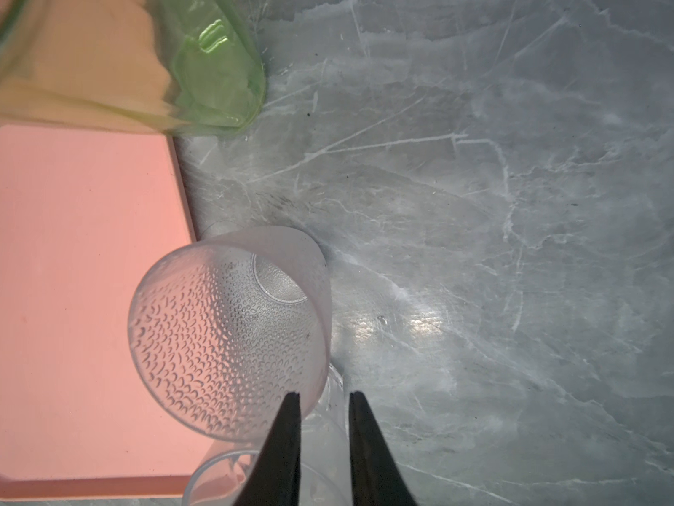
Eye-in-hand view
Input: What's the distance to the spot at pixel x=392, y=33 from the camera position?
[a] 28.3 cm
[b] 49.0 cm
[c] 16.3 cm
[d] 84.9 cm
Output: c
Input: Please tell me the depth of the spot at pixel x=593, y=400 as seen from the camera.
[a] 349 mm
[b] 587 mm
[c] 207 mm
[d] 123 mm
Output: c
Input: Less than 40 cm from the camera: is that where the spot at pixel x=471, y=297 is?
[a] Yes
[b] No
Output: a
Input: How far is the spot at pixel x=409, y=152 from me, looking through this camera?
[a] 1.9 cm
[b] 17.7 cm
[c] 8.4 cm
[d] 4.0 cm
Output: b
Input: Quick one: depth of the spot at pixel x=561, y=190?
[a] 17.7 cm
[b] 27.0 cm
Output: a
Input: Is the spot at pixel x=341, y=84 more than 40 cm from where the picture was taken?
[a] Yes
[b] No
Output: b
